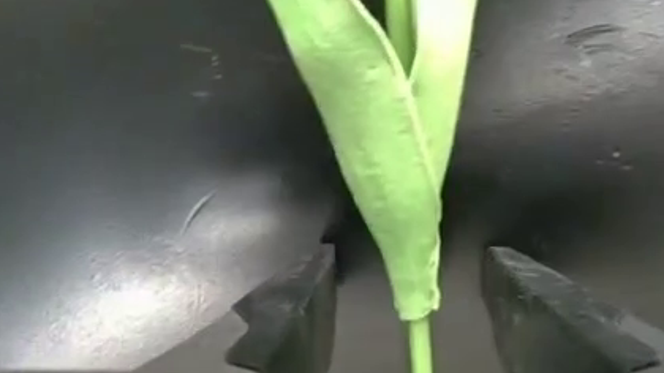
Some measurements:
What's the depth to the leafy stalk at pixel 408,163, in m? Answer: 0.090
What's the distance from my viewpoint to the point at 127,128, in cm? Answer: 10.9
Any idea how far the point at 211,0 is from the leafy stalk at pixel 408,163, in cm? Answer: 4.9
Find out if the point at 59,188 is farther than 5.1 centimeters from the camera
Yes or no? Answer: Yes.
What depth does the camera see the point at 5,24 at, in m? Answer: 0.107
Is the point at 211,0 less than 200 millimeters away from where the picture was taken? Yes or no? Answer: Yes.
